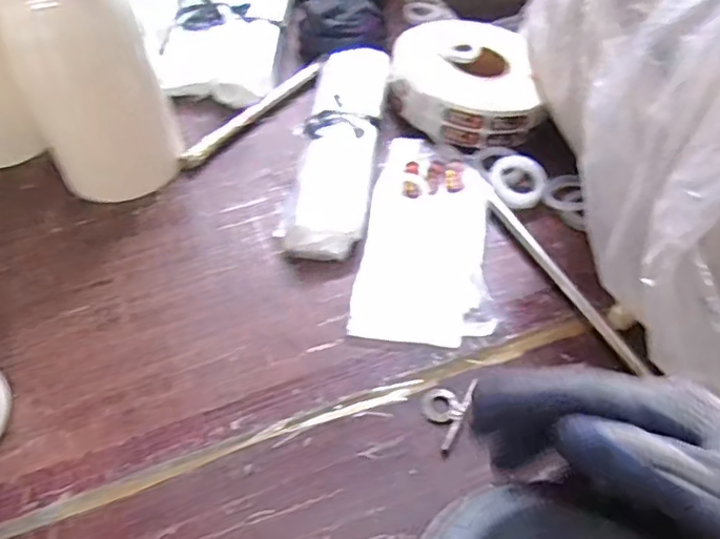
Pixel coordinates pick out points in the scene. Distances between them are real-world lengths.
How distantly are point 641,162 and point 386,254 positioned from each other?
25.5cm

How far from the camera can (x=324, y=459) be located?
1.602 ft

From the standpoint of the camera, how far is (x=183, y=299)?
0.592 m

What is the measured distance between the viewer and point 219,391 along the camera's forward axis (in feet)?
1.730

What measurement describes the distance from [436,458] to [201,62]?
1.958 feet

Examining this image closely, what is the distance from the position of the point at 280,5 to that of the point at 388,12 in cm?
16.5

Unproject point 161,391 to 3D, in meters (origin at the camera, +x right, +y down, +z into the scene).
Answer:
(-0.172, 0.106, 0.527)

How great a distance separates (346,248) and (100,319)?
9.59 inches

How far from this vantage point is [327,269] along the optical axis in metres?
0.607

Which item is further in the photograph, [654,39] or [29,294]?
[29,294]

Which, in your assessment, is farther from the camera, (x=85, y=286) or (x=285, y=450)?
(x=85, y=286)

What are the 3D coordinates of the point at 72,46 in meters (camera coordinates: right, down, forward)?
(-0.269, -0.208, 0.570)

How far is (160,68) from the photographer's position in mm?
799

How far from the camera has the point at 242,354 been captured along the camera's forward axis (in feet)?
1.806

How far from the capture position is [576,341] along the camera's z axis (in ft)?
1.828

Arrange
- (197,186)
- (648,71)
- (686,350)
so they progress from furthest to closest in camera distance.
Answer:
(197,186) > (648,71) > (686,350)

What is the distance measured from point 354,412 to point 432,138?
14.04 inches

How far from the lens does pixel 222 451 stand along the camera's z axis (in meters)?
0.490

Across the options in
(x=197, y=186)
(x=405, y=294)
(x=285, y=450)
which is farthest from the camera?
(x=197, y=186)

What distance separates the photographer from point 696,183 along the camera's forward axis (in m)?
0.381

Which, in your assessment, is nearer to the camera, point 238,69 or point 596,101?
point 596,101

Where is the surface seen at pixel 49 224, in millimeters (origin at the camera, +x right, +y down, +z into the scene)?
(-332, -48, 653)

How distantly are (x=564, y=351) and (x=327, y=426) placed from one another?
0.742 feet
